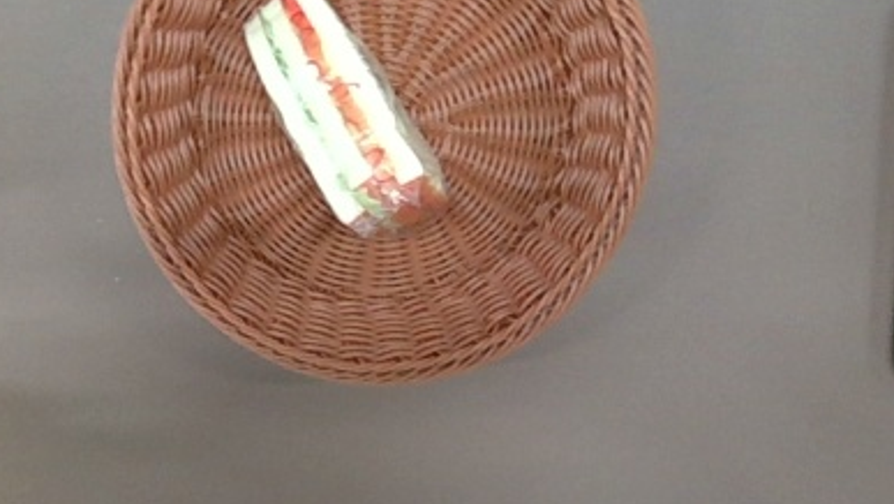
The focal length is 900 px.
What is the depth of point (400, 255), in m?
0.551
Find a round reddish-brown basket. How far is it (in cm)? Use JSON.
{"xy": [513, 250], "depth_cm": 54.3}
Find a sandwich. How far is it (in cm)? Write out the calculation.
Position in the image: (340, 105)
Edges: (290, 138), (383, 78)
Span in pixels = sqrt((383 - 290)**2 + (138 - 78)**2) = 111 px
Physical span ~ 5.5 cm
Distance from the camera = focal length * physical span / span in pixels = 900 * 5.5 / 111 = 44.6 cm
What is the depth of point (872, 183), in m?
0.543
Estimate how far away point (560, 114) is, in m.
0.518
